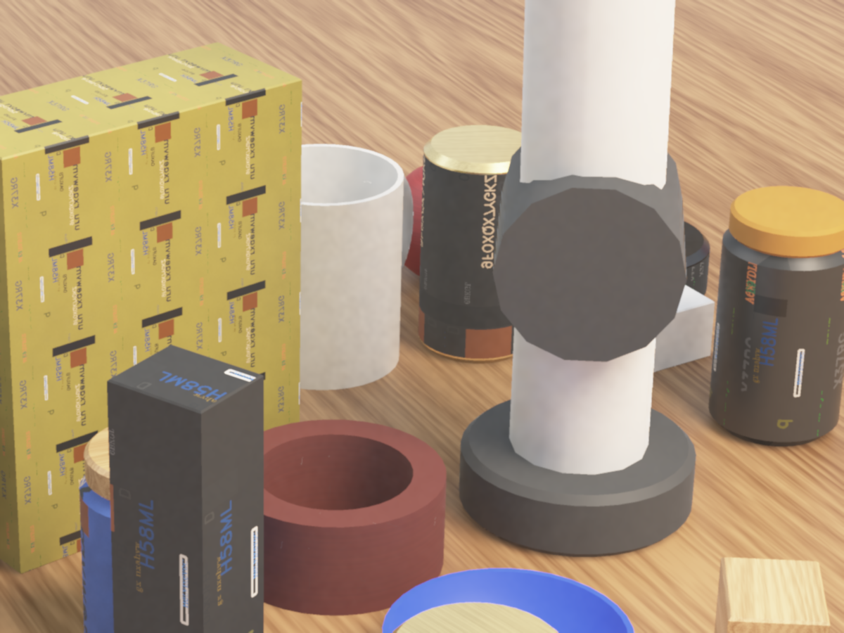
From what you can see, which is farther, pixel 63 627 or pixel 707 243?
pixel 707 243

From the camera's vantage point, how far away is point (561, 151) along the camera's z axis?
4.016ft

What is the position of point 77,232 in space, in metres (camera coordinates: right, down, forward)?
(-0.159, -0.039, 1.209)

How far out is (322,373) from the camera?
4.725 feet

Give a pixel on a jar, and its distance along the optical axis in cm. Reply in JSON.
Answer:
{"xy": [780, 317], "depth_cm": 136.0}

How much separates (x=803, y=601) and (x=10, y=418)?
378 millimetres

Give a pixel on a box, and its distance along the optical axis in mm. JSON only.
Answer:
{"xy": [138, 258], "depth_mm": 1239}

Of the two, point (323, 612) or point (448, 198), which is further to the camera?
point (448, 198)

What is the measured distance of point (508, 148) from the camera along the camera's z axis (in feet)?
4.750

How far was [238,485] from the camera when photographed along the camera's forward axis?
104.8 centimetres

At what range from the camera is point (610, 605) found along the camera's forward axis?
1193 millimetres

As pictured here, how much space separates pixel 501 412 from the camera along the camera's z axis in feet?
4.429

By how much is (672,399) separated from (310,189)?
0.237m

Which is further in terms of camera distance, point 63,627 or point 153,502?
point 63,627

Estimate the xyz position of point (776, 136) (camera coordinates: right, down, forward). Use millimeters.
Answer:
(246, -125, 1813)

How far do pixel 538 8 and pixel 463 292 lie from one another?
0.284m

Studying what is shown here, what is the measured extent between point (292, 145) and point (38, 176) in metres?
0.148

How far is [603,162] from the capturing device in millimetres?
1222

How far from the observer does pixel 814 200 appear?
4.532 feet
